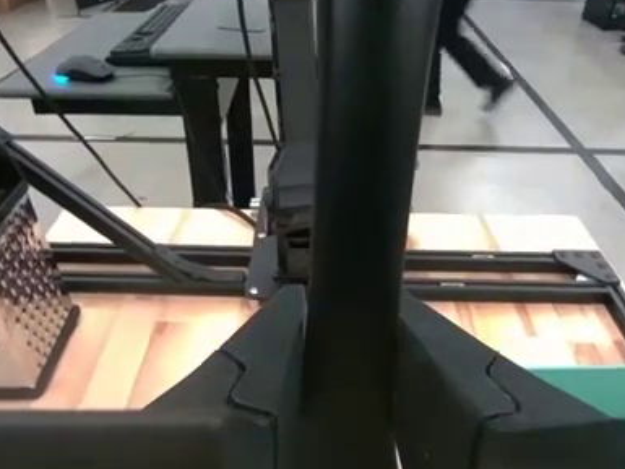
Operator: Estimate depth: the surface at [146, 156].
[1] 157.5 cm [2] 268.3 cm
Robot: 2
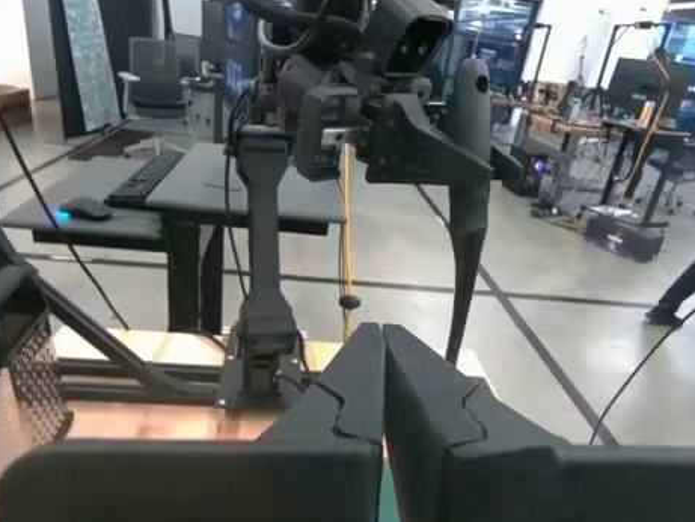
Operator: Estimate depth: the surface at [186, 380].
[1] 43.3 cm [2] 75.2 cm
Robot: 2
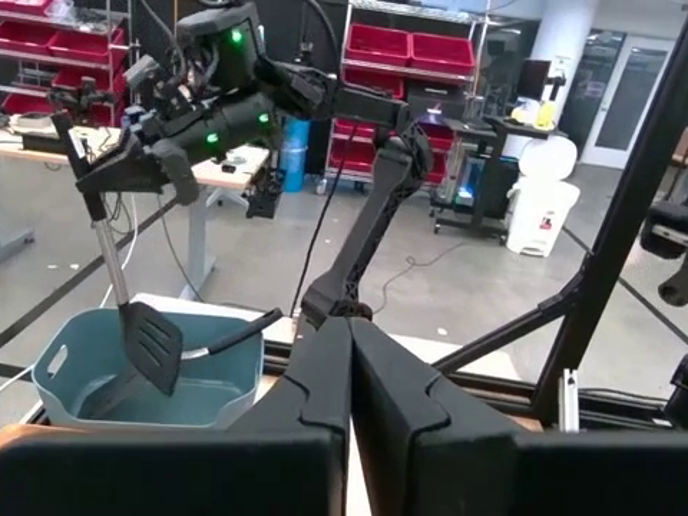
Operator: Estimate depth: the surface at [654, 40].
[1] 473.4 cm [2] 795.5 cm [3] 1336.8 cm
Robot: 1
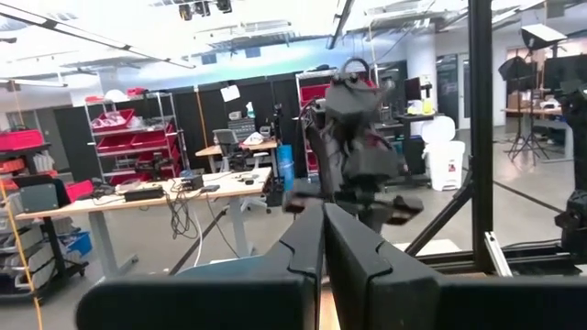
Operator: Estimate depth: the surface at [26, 213].
[1] 83.5 cm [2] 215.5 cm [3] 134.2 cm
Robot: 2
